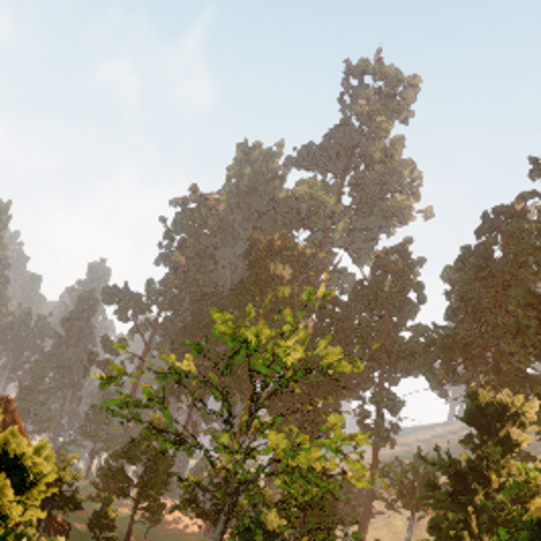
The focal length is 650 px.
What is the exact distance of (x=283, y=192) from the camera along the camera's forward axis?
77.2m

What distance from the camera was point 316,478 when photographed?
26.0 metres

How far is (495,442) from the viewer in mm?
29862

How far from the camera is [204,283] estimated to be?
73.3 m

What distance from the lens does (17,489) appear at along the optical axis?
7.54m

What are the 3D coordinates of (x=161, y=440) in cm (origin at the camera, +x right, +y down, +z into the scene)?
(-482, 755, 2764)

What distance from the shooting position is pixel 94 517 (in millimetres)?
33984

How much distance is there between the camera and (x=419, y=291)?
6582 cm

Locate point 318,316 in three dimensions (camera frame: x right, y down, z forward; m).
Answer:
(3.95, 4.91, 65.03)

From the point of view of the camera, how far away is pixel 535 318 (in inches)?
2009

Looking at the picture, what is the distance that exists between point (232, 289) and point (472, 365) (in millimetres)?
22219

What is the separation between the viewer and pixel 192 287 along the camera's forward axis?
7320cm

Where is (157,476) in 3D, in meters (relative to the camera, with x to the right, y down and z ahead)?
(-7.13, 13.15, 39.24)
